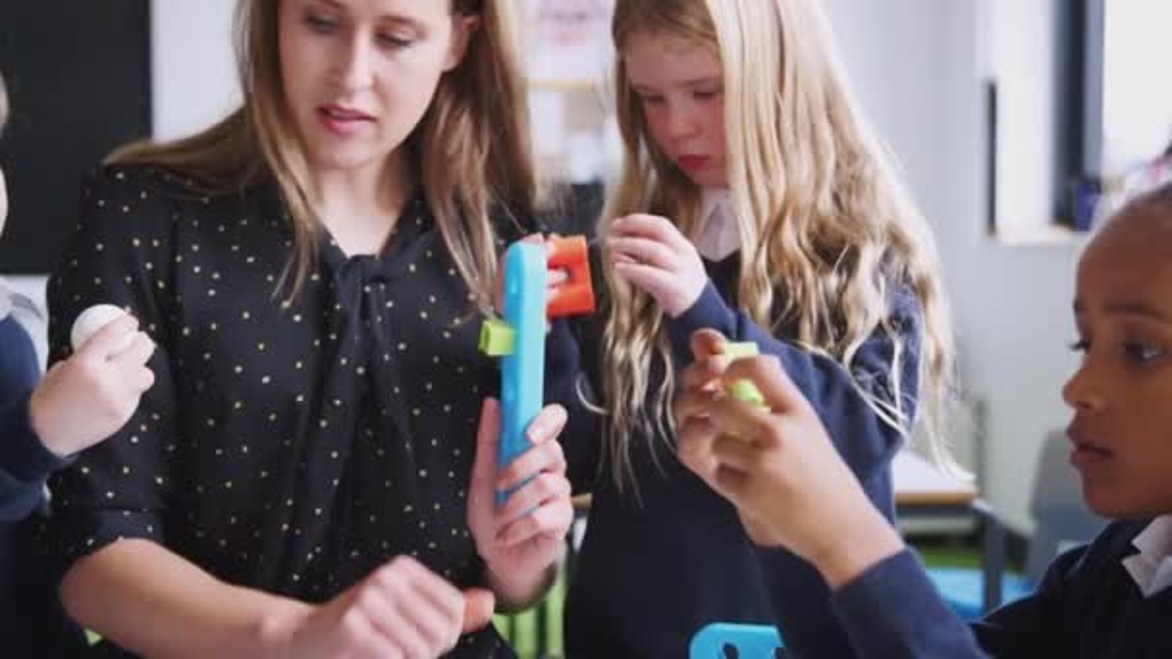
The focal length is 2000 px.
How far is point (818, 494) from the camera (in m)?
1.278
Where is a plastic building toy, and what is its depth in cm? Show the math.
Location: (531, 330)
Edges: (498, 503), (554, 239)
Size in the image = sqrt((554 - 498)^2 + (503 - 239)^2) = 270 px
Actual size: about 20.0 cm
Distance from the camera = focal length * actual size / size in the image = 2000 * 20.0 / 270 = 148.1 cm
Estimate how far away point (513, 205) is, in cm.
180.8
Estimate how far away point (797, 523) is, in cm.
128.4
